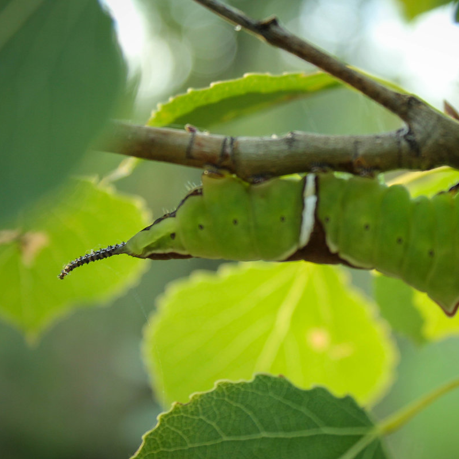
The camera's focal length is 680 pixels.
<question>Give me the range from the camera to the surface at (84,10). Use cm.</question>
<answer>about 4.6 cm</answer>
<question>what's the gap in depth from the surface at (397,140) to the green leaf seen at (267,332)
Use cm.</question>
<answer>about 3.6 cm</answer>
<question>Please report the distance between the lens and the surface at (158,142). Use cm.</question>
<answer>about 6.2 cm</answer>
<question>Please report the distance between the lens and the surface at (241,149). Use cm.</question>
<answer>about 6.4 cm</answer>
<question>The green leaf seen at (267,332) is how far from the surface at (397,140) in cm?</question>
<answer>about 4.6 cm</answer>
